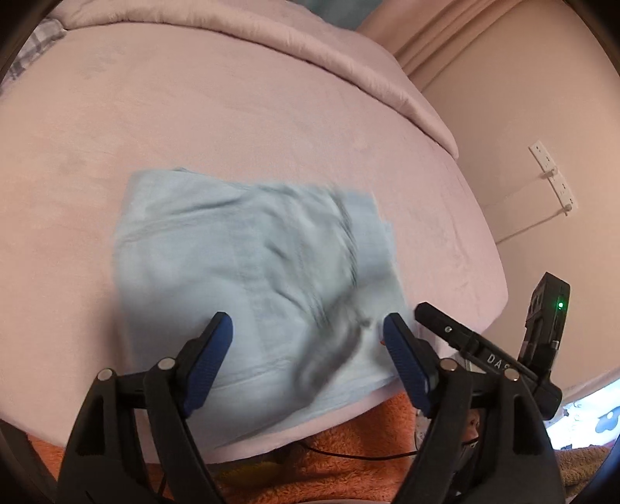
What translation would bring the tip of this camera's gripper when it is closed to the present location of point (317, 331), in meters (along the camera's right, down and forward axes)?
(0.006, 0.025, 0.047)

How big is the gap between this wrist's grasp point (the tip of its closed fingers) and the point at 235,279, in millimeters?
61

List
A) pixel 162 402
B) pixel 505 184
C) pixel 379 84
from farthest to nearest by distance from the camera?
pixel 505 184 > pixel 379 84 > pixel 162 402

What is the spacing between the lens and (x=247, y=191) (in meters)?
0.195

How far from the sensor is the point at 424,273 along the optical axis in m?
0.297

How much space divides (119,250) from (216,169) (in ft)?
0.359

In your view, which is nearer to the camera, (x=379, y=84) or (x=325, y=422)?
(x=325, y=422)

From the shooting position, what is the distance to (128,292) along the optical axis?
0.377ft

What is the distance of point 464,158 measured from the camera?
3.802 feet

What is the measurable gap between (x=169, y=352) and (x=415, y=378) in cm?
13.1

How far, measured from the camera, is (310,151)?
27.4cm

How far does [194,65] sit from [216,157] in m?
0.217

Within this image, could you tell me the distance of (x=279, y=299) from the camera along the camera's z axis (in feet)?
0.562

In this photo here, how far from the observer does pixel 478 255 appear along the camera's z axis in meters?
0.496

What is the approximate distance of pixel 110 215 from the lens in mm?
123

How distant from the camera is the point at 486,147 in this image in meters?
1.014

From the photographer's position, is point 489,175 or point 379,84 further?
point 489,175

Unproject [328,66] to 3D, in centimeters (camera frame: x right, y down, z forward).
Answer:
(4.6, -46.5, 45.4)

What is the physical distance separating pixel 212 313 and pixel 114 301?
68 mm

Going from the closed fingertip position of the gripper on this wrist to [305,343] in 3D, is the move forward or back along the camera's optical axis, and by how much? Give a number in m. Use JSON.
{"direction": "forward", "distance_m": 0.037}

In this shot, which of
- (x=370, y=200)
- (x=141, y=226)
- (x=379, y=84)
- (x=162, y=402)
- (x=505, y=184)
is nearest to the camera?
(x=162, y=402)

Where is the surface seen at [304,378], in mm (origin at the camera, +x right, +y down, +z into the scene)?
(-4, 89, 154)

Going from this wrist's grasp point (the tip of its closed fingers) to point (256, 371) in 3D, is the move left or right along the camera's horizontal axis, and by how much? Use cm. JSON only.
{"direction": "left", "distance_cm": 3.5}

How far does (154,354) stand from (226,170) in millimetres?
160

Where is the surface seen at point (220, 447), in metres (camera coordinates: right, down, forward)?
(-0.057, 0.124, 0.107)

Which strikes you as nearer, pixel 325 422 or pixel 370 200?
pixel 325 422

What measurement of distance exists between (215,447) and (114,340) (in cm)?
9.0
